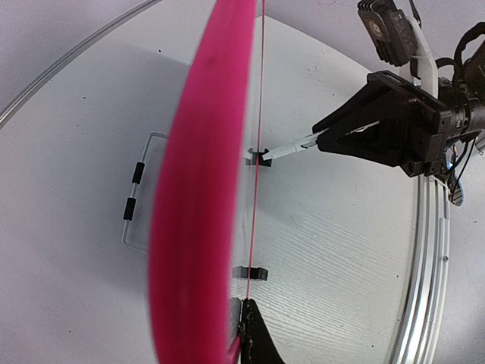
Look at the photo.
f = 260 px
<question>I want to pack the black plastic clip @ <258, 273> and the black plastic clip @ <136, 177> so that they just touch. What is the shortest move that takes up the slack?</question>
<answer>approx. 156 mm</answer>
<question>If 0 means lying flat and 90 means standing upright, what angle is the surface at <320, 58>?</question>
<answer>approx. 0°</answer>
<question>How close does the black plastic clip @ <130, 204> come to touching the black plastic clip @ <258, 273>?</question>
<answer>approx. 133 mm</answer>
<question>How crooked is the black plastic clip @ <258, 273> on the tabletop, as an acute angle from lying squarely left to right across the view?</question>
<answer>approx. 5°</answer>
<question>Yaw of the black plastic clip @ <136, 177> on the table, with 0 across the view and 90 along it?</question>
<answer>approx. 83°</answer>
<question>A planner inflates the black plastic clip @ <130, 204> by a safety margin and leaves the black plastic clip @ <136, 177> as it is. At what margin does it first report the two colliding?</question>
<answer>approx. 22 mm</answer>
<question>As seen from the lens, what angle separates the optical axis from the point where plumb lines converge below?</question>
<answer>approx. 29°</answer>
